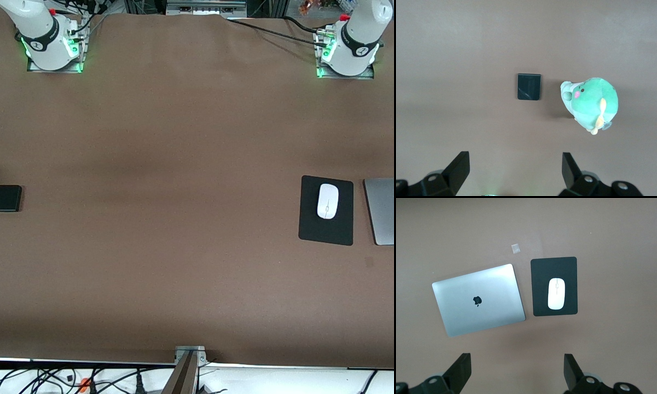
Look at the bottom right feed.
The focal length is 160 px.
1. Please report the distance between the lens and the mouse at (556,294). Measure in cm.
Around 56.8 centimeters
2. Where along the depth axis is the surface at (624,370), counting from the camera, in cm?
Around 60.7 centimeters
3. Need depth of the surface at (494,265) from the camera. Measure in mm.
Around 564 millimeters
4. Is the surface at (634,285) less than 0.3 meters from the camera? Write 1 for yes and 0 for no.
0
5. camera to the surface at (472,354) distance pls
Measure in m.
Around 0.616 meters
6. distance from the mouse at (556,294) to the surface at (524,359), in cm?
Around 28.0 centimeters
